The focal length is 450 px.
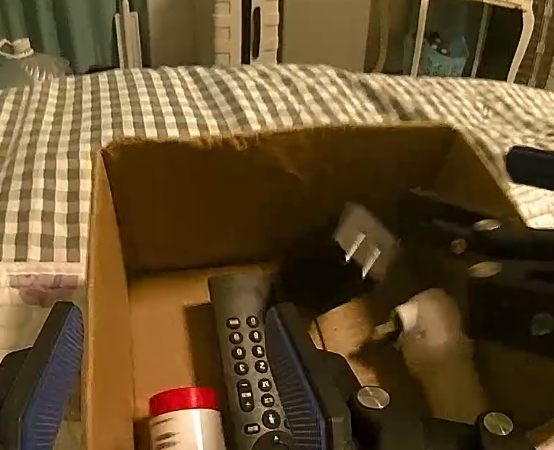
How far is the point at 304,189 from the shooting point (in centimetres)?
26.3

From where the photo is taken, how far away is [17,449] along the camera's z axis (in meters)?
0.060

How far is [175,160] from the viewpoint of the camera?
21.9 cm

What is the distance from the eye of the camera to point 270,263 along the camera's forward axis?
11.88 inches

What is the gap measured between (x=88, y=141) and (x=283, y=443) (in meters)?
0.281

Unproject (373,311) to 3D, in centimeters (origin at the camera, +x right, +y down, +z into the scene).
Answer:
(6.5, 5.6, 28.7)

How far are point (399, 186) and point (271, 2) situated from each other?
4.972 feet

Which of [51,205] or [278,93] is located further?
[278,93]

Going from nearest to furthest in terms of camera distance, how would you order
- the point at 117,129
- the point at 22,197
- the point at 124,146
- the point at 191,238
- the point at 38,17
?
the point at 124,146 < the point at 191,238 < the point at 22,197 < the point at 117,129 < the point at 38,17

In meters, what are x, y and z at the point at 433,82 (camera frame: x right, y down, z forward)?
(0.219, -0.182, 0.554)

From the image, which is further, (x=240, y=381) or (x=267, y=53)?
(x=267, y=53)

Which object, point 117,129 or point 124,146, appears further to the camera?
point 117,129

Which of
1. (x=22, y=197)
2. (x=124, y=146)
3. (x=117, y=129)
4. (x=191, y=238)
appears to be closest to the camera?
(x=124, y=146)

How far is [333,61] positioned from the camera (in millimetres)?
1835

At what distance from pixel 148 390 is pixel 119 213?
10.2 centimetres

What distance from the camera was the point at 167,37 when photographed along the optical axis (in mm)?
1939

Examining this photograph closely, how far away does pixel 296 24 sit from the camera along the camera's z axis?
1.664m

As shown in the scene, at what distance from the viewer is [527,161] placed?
19.1cm

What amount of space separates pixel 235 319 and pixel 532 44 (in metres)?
2.425

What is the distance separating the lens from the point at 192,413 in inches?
7.79

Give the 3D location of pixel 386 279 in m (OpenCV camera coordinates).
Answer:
(0.077, 0.038, 0.305)

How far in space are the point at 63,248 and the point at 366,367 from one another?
21.2 centimetres

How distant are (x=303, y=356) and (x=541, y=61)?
254.6cm
